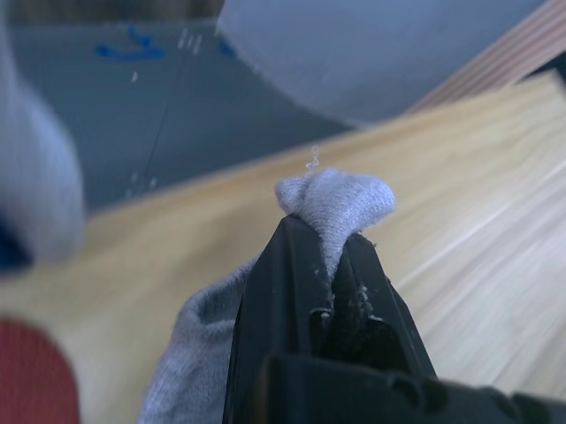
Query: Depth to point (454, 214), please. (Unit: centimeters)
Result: 24.3 centimeters
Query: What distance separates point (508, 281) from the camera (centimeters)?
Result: 22.4 centimeters
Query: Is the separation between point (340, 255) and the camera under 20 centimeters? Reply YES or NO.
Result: YES
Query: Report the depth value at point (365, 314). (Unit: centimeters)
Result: 6.1 centimeters
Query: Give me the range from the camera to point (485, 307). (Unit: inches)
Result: 8.3 inches
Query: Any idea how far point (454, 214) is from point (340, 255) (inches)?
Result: 8.0 inches
